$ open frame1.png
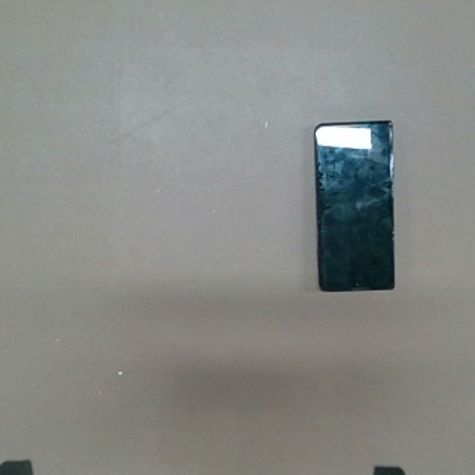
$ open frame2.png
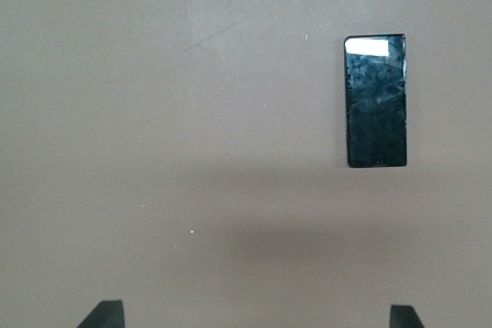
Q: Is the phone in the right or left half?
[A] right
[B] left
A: [A]
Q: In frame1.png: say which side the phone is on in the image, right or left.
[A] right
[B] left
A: [A]
